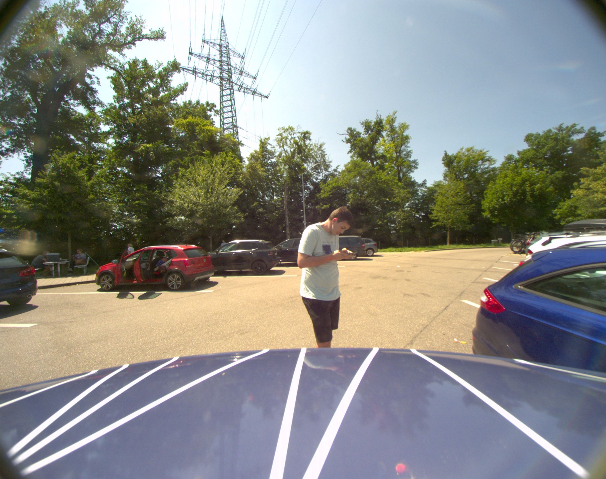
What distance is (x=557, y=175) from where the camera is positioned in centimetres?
4379

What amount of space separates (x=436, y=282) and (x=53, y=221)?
59.8ft

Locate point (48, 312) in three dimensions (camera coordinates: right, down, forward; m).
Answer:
(-6.66, 1.82, 5.53)

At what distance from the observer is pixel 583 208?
50.2 feet

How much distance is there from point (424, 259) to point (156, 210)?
24.5m

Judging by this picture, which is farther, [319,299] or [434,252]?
[434,252]

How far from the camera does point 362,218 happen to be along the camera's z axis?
2779 cm

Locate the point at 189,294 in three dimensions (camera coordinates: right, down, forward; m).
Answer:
(-3.79, 1.72, 7.03)

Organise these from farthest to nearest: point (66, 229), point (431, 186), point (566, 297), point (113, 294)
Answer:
point (431, 186) → point (66, 229) → point (113, 294) → point (566, 297)

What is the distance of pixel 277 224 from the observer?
27.2m

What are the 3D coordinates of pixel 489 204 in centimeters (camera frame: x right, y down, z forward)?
(2273, -458, 2606)

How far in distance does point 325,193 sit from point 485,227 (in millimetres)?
30084

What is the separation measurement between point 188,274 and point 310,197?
24.3 metres

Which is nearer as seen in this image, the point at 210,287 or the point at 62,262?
the point at 210,287

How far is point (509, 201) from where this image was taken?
79.5 feet

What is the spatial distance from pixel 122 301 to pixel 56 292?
3910mm

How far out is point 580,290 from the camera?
131 centimetres

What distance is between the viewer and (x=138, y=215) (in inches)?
850

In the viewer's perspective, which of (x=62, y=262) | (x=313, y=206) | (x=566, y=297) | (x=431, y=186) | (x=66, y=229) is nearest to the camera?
(x=566, y=297)

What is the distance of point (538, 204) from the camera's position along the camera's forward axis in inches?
951

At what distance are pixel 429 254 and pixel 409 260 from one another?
5857mm

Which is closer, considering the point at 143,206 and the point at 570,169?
the point at 143,206

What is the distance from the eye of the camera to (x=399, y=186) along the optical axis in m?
30.6
